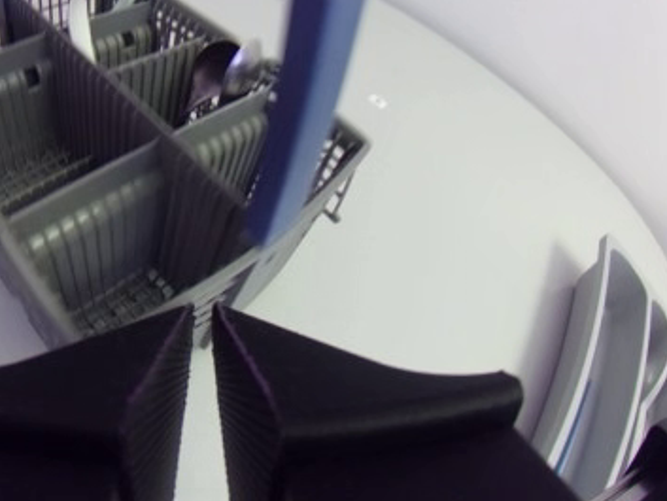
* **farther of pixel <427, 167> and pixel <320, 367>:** Pixel <427, 167>
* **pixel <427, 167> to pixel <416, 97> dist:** 10.8 cm
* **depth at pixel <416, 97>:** 45.2 cm
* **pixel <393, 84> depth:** 44.9 cm
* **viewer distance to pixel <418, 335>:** 29.5 cm
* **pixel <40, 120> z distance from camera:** 19.0 cm
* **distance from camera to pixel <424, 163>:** 39.3 cm
